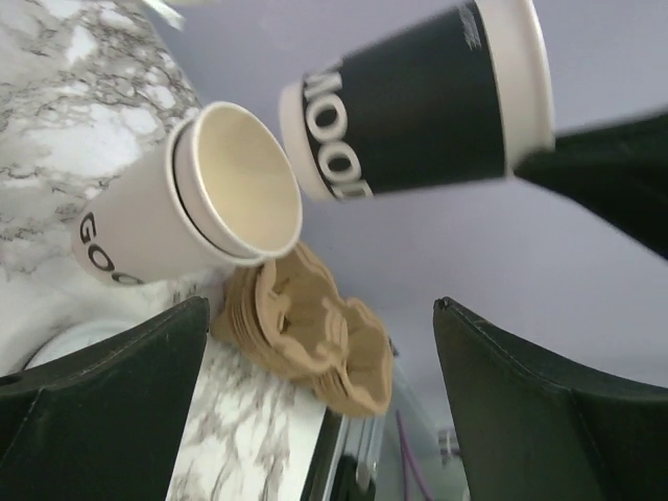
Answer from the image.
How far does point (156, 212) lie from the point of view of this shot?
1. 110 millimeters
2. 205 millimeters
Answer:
2.
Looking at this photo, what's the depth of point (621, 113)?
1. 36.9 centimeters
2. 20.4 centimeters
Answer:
1.
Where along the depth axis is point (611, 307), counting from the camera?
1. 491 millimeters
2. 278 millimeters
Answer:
1.
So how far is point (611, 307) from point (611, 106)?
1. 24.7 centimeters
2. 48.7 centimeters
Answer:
1.
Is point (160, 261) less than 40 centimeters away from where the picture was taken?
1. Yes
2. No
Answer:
1.
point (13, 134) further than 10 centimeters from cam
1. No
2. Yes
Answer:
2.
